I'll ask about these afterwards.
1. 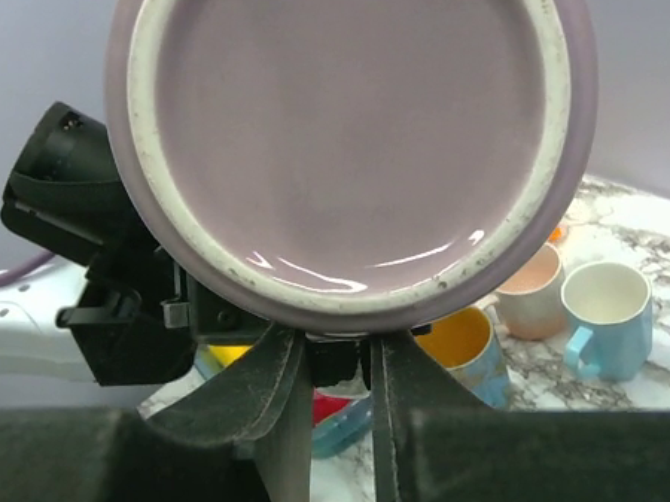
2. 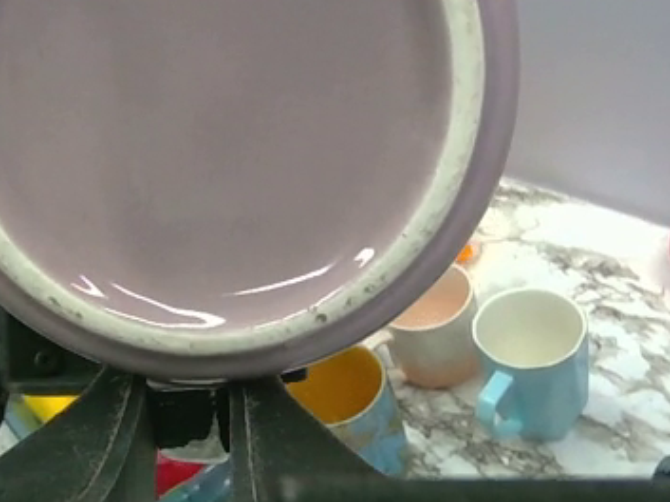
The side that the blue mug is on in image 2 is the right.
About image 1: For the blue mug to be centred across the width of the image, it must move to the left.
